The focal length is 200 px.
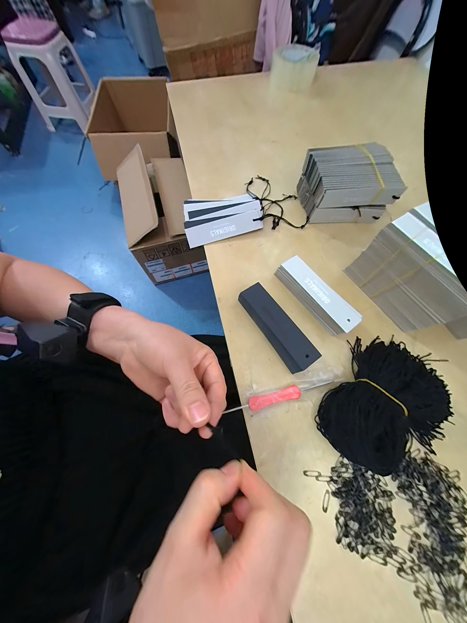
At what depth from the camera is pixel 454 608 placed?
0.185 m

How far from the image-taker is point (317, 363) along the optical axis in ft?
0.868

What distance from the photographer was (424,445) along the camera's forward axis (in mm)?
234

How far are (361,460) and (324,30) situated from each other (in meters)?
1.052

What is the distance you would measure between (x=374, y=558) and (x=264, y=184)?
53.8 centimetres

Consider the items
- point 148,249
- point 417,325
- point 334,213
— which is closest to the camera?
point 417,325

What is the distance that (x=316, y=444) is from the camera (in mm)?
230

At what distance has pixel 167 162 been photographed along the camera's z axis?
102.9 centimetres

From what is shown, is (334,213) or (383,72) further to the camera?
(383,72)

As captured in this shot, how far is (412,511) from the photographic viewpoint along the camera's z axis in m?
0.210

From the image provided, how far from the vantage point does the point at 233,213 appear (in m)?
0.337

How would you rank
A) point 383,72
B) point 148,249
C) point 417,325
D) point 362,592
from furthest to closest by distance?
point 148,249
point 383,72
point 417,325
point 362,592

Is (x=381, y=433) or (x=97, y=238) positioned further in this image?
(x=97, y=238)

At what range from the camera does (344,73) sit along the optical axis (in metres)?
0.565

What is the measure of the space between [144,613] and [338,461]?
0.666 feet

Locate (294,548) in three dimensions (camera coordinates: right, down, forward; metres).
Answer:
(0.037, 0.143, 0.119)

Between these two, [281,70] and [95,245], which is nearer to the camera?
[281,70]

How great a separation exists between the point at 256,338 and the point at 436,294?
8.36 inches

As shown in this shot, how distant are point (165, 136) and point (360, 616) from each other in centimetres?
165.0

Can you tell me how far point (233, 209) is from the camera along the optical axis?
340mm

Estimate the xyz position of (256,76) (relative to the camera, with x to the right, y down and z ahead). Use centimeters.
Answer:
(6.5, -65.1, 54.7)

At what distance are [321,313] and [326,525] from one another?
0.749ft

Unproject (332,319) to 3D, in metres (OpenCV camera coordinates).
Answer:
(0.131, 0.010, 0.261)
